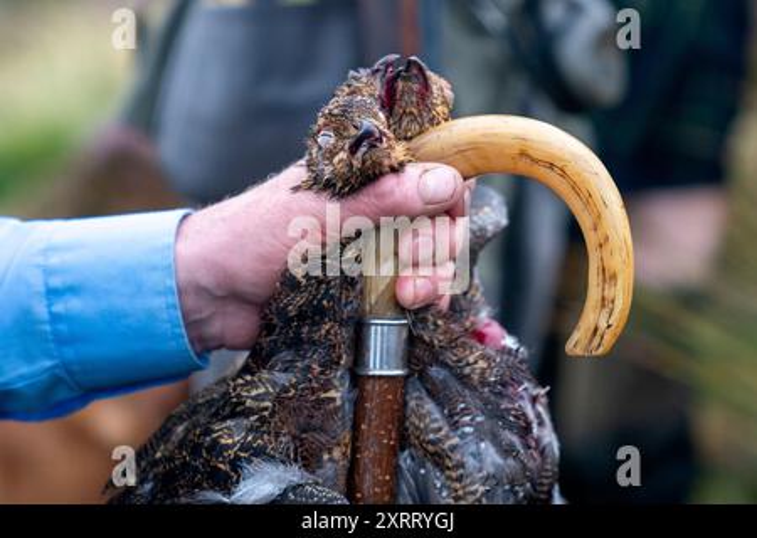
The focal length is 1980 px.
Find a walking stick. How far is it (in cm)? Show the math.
Location: (603, 271)
Endpoints: (350, 493), (586, 147)
Apparent size = √((586 - 350)² + (493 - 147)²) = 419 px
Real size ≈ 22.5 cm
Distance from the camera = focal length · real size / apparent size = 1980 · 22.5 / 419 = 106.3 cm
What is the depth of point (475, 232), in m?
1.178
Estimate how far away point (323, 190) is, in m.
1.076
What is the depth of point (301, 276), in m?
1.088
